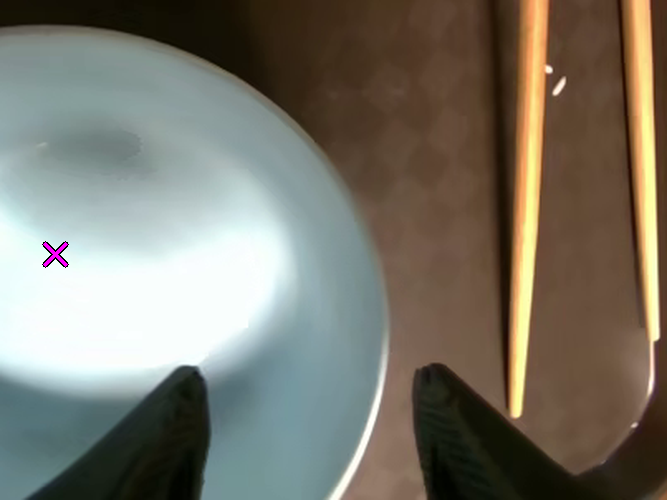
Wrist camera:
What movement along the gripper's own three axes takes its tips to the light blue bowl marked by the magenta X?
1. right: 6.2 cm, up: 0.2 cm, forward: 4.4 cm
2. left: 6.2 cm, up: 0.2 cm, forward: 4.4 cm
2

